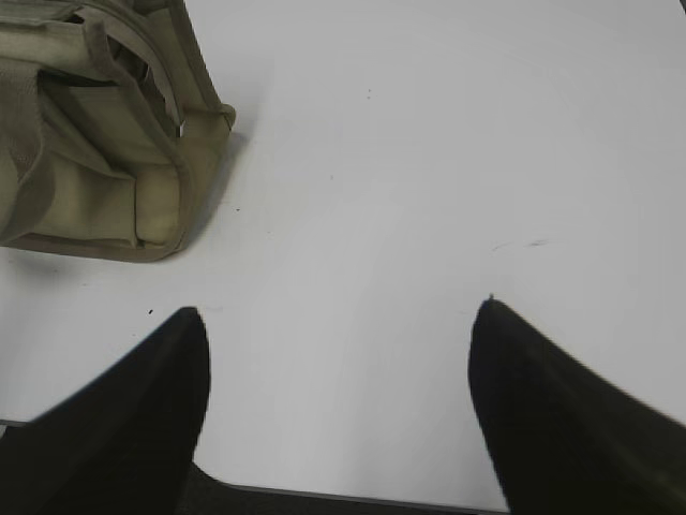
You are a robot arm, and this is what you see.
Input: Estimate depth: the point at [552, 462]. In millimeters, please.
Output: ~80 mm.
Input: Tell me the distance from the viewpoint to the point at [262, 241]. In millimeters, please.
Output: ~399 mm.
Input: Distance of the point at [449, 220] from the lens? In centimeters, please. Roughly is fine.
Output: ~40 cm.
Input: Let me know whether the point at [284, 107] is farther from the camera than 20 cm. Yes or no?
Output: Yes.
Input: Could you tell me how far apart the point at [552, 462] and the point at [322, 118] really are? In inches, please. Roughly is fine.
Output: ~16 in.
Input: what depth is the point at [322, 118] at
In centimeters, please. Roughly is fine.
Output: ~46 cm.
